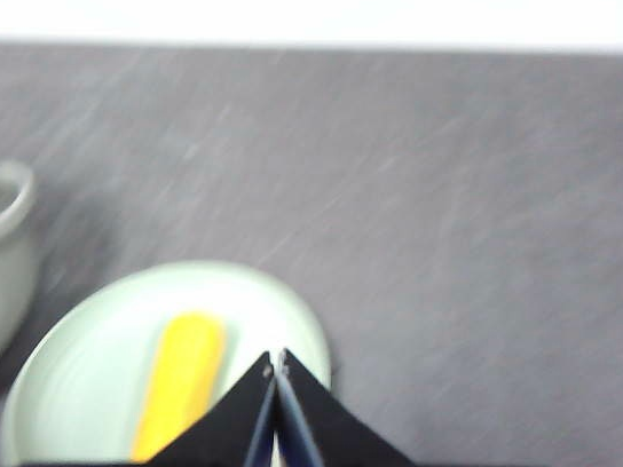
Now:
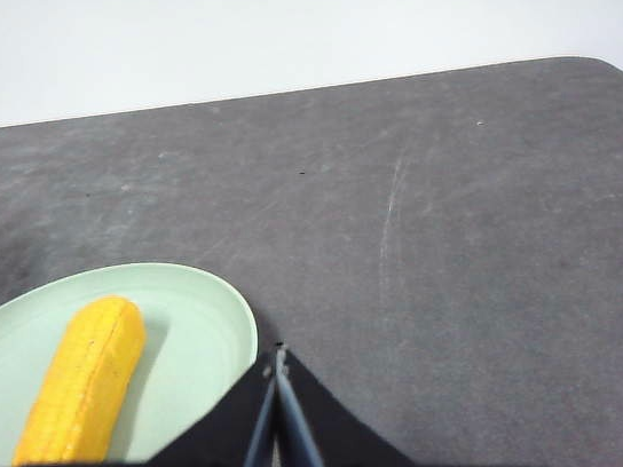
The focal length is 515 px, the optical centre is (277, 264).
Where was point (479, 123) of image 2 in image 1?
[545, 130]
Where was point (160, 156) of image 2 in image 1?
[223, 114]
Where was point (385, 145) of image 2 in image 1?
[448, 143]
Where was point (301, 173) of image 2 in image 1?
[364, 164]
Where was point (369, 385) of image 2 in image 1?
[415, 419]
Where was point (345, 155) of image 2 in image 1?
[408, 148]
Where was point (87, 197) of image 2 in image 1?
[154, 157]
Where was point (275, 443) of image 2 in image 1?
on the gripper
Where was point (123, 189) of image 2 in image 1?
[189, 152]
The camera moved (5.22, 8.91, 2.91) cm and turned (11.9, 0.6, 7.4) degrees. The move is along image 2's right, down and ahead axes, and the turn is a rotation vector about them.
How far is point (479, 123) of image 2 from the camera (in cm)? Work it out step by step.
In image 1: (545, 130)
Lens distortion: small
Corrected for the turn = (545, 130) rotated by (-11.9, -0.6, -7.4) degrees = (516, 209)
Shift in y = 209 - 123 = 86 px
Pixels from centre = 209 - 264 = -55 px
Depth = (focal length · move down - pixels from centre · move ahead) / shift = (515 · 8.91 - (-55) · 2.91) / 86 = (4588.65 - (-160.05)) / 86 = 4748.7 / 86 = 55.2 cm
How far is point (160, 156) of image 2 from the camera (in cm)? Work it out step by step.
In image 1: (223, 114)
Lens distortion: small
Corrected for the turn = (223, 114) rotated by (-11.9, -0.6, -7.4) degrees = (208, 233)
Shift in y = 233 - 156 = 77 px
Pixels from centre = 233 - 264 = -31 px
Depth = (focal length · move down - pixels from centre · move ahead) / shift = (515 · 8.91 - (-31) · 2.91) / 77 = (4588.65 - (-90.21)) / 77 = 4678.86 / 77 = 60.8 cm
